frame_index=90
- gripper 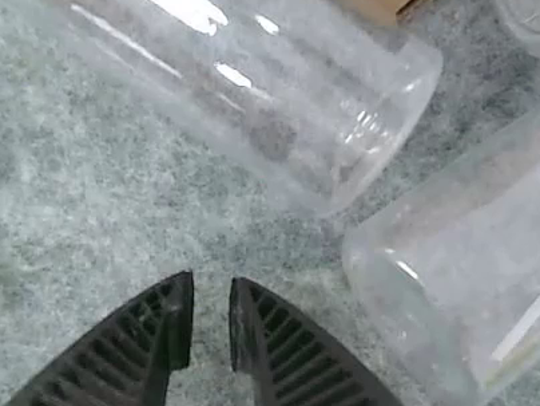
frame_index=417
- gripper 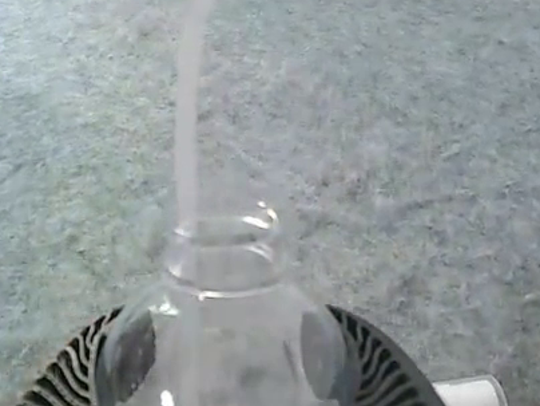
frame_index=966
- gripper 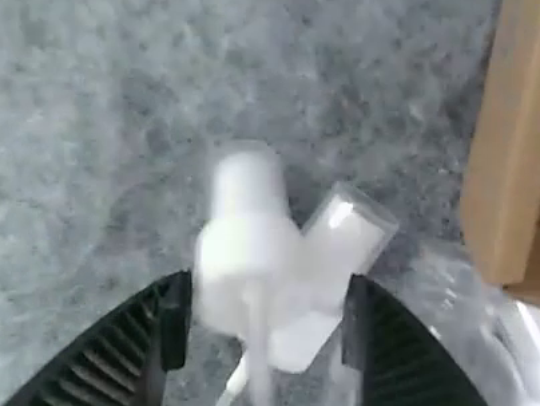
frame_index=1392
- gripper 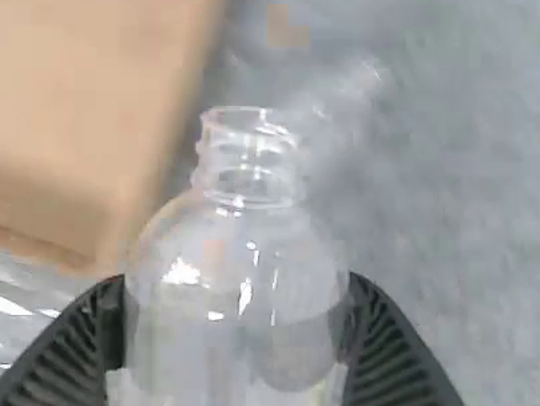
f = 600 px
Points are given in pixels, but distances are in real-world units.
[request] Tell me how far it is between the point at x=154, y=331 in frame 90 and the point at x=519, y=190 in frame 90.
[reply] approximately 9.7 centimeters
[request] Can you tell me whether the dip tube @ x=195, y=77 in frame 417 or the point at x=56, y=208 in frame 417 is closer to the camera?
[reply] the point at x=56, y=208 in frame 417
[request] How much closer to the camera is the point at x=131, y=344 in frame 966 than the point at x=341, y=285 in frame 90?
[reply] 3.6 centimeters
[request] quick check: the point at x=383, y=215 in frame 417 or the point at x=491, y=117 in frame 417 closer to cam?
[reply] the point at x=383, y=215 in frame 417
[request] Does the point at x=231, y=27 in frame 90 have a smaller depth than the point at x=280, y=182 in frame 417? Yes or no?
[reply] yes
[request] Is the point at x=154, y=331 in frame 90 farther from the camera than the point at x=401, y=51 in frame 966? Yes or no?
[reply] no
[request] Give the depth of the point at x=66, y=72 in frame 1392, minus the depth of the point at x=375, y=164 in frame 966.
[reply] 11.0 centimeters
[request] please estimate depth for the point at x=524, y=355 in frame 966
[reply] approximately 14.0 centimeters
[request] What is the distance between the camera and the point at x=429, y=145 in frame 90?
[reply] approximately 15.0 centimeters
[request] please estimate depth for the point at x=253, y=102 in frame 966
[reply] approximately 15.3 centimeters
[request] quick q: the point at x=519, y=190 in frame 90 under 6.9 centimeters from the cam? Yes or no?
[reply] no
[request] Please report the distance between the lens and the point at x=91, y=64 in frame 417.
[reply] approximately 36.5 centimeters
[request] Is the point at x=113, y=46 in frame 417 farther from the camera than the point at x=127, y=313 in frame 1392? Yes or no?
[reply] yes
